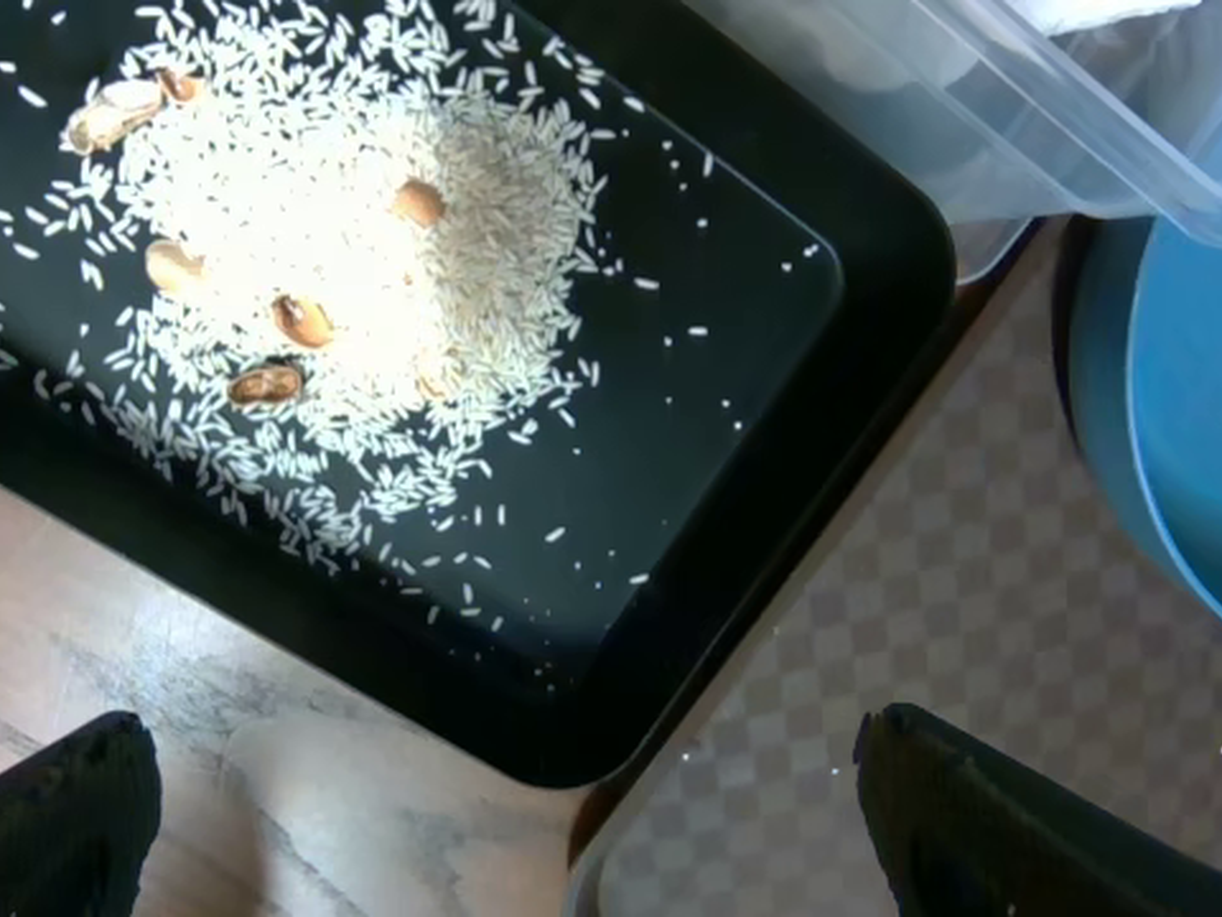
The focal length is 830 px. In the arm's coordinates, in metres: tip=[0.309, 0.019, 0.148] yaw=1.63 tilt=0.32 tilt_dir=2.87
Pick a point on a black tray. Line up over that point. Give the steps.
Black tray: at (686, 492)
Going straight down, the gripper lands at: (442, 494)
Offset right in the picture ≈ 0.075 m
Offset up in the picture ≈ 0.000 m
Picture right, in the arm's axes = (cos(yaw), sin(yaw)) = (cos(1.63), sin(1.63)) = (-0.059, 0.998)
Picture up, in the arm's axes = (-sin(yaw), cos(yaw)) = (-0.998, -0.059)
Move = offset right × picture right + offset up × picture up = 0.075 × (-0.059, 0.998) + 0.000 × (-0.998, -0.059) = (-0.004, 0.075) m
Goal = tip + move = (0.309, 0.019) + (-0.004, 0.075) = (0.305, 0.094) m
Distance to move = √((-0.004)² + 0.075²) = 0.075 m
Lined up to begin with (within 0.02 m)? 0.075 ≥ 0.02, so no
